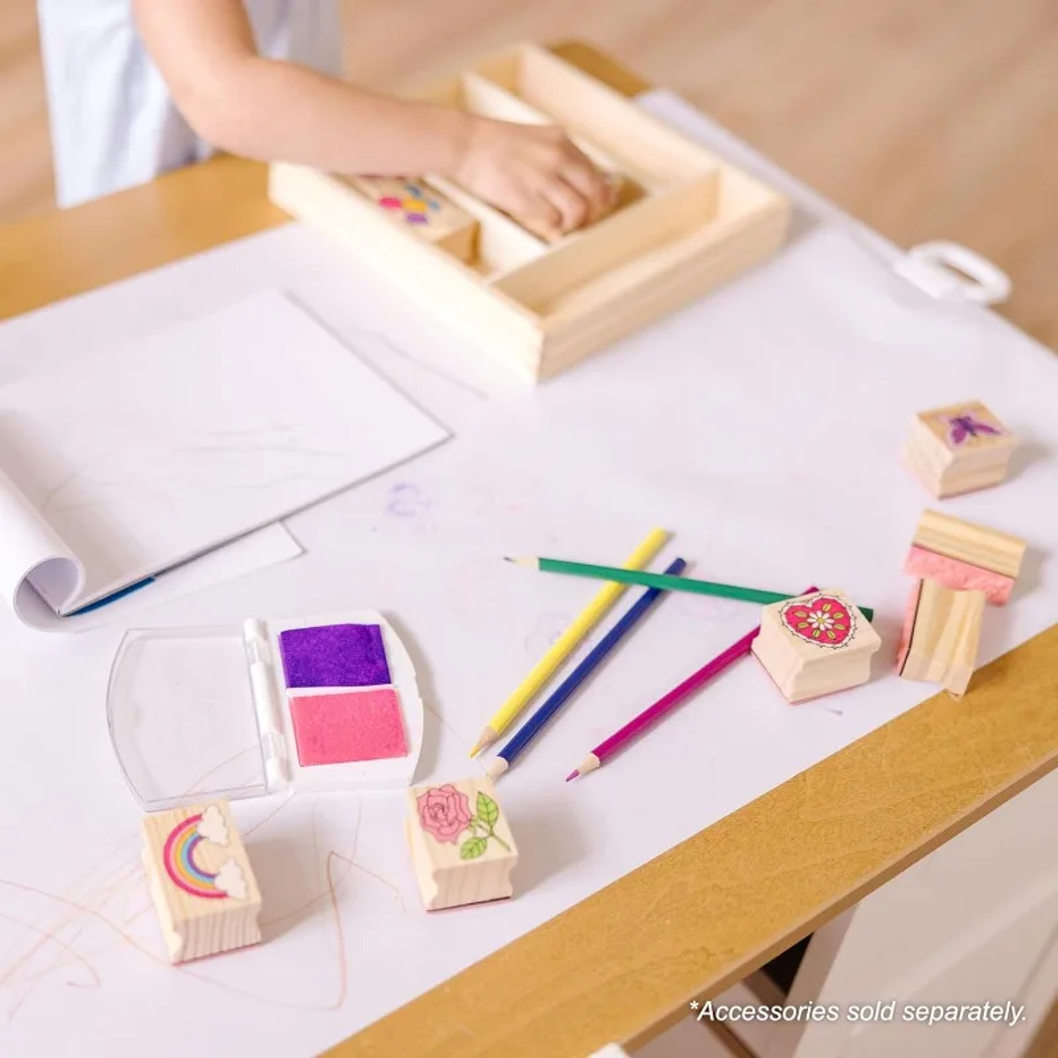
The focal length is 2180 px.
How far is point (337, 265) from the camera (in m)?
1.132
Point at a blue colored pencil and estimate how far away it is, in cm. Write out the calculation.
Pixel: (575, 677)
Opposite edges: (491, 775), (681, 558)
Size in the image = √((681 − 491)² + (775 − 558)²) = 288 px
Actual size ≈ 12.3 cm
Depth = focal length × actual size ÷ size in the image = 2180 × 12.3 ÷ 288 = 93.1 cm
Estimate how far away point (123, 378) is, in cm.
104.2
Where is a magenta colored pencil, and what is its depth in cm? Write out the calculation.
Pixel: (667, 704)
Opposite edges: (566, 780), (815, 590)
Size in the image = √((815 − 566)² + (780 − 590)²) = 313 px
Actual size ≈ 13.3 cm
Depth = focal length × actual size ÷ size in the image = 2180 × 13.3 ÷ 313 = 92.6 cm
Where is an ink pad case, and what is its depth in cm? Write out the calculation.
Pixel: (263, 709)
Opposite edges: (107, 720), (419, 698)
Size in the image = √((419 − 107)² + (720 − 698)²) = 313 px
Actual size ≈ 13.0 cm
Depth = focal length × actual size ÷ size in the image = 2180 × 13.0 ÷ 313 = 90.5 cm
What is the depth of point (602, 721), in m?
0.923
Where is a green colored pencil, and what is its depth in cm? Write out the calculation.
Pixel: (660, 581)
Opposite edges: (507, 560), (872, 612)
Size in the image = √((872 − 507)² + (612 − 560)²) = 369 px
Actual size ≈ 16.5 cm
Depth = focal length × actual size ÷ size in the image = 2180 × 16.5 ÷ 369 = 97.5 cm
